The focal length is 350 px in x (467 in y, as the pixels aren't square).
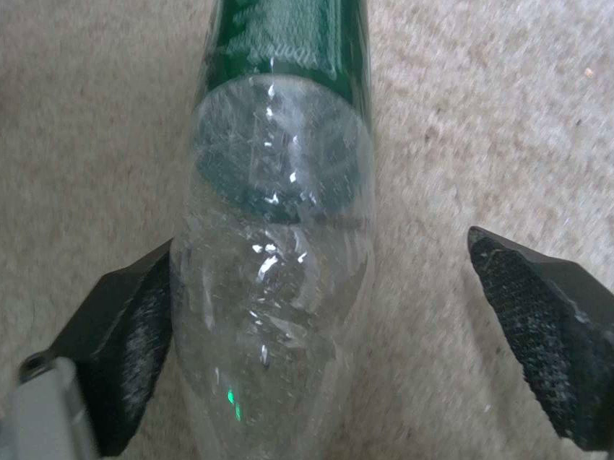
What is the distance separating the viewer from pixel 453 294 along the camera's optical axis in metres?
0.136

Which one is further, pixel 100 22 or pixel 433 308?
pixel 100 22

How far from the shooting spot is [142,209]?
0.153 meters

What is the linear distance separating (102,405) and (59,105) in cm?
14.7

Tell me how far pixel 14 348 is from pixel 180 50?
130mm

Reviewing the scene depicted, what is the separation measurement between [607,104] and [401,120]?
0.105m

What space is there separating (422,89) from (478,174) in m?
0.044

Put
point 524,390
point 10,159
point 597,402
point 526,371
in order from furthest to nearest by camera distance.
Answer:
1. point 10,159
2. point 524,390
3. point 526,371
4. point 597,402

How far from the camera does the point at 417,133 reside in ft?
0.550

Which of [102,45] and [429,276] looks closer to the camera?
[429,276]

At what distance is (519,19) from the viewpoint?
8.04 inches

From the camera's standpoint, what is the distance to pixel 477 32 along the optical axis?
0.650 ft

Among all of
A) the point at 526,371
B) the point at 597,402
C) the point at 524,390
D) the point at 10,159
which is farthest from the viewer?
the point at 10,159

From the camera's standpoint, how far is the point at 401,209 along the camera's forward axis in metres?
0.150

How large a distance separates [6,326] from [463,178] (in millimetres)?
193

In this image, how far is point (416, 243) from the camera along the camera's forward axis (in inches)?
5.67

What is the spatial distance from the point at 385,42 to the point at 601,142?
11.0cm

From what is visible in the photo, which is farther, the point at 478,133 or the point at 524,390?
the point at 478,133

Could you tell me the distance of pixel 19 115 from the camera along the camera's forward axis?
0.170m

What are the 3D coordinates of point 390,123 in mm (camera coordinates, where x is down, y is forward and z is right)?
(-39, 170, 40)

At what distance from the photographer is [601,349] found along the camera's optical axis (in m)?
0.074

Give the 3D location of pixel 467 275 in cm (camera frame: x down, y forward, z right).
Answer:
(1.3, 13.9, 6.3)

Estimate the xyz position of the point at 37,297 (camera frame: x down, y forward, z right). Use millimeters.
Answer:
(20, 136, -108)
